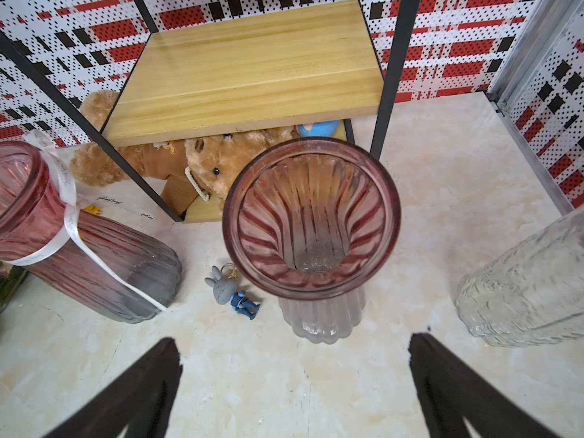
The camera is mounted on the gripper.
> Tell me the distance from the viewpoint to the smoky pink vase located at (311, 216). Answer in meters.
Around 0.191 m
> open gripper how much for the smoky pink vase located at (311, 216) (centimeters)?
Around 9.1 cm
